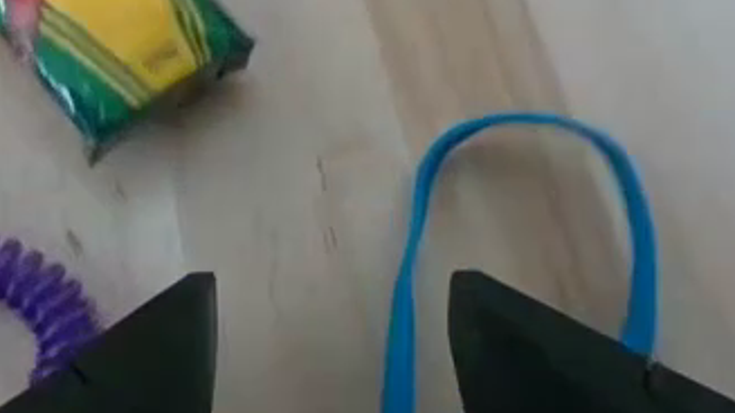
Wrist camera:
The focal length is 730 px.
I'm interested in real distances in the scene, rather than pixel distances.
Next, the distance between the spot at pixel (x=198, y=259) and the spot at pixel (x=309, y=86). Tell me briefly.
Just about 3.9 cm.
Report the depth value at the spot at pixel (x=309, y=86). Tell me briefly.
Approximately 13.5 cm.
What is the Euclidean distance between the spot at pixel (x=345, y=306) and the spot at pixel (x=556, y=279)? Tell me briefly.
That's roughly 3.9 cm.
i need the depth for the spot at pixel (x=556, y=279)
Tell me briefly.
13.7 cm or so.
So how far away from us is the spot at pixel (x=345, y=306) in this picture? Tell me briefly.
12.6 cm.
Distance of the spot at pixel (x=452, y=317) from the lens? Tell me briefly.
Depth: 11.1 cm.
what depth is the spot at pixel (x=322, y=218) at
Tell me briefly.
It's roughly 12.9 cm from the lens.
